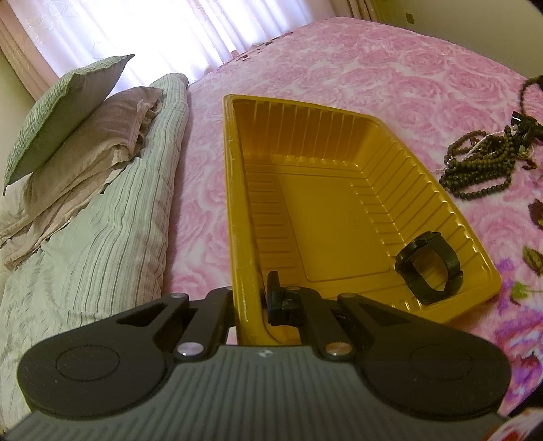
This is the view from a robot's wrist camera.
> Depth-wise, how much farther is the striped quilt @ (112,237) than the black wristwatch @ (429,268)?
13.2 centimeters
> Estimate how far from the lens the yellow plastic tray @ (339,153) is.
31.5 centimeters
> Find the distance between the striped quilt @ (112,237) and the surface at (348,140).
35.6 centimeters
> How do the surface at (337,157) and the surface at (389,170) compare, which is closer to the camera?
The surface at (389,170)
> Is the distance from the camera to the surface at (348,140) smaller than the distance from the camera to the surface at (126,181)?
Yes
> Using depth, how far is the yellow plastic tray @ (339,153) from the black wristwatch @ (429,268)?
18.7 centimeters
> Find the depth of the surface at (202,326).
6.9 centimeters
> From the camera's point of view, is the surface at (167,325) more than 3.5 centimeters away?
Yes
